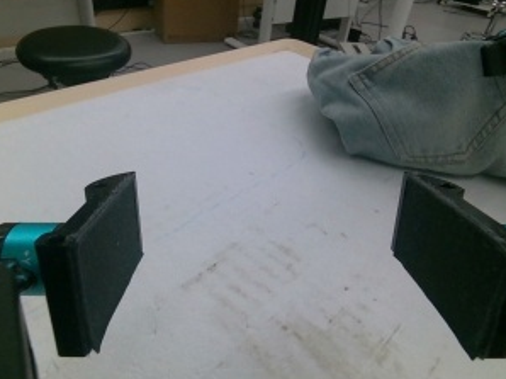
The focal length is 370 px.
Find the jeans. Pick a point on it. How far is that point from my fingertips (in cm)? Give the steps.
Where the fingertips would meet: at (267, 198), depth ≈ 11.2 cm
Jeans: at (454, 113), depth ≈ 29.6 cm
Ahead = object depth - fingertip depth = 29.6 - 11.2 = 18.4 cm
Right of the fingertips ≈ 16.8 cm
Down from the fingertips ≈ -6.6 cm
Distance = √(ahead² + right² + down²) = √(18.4² + 16.8² + (-6.6)²) = 25.8 cm
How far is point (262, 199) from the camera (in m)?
0.27
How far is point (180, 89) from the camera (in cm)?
41.1
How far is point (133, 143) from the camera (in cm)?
31.7
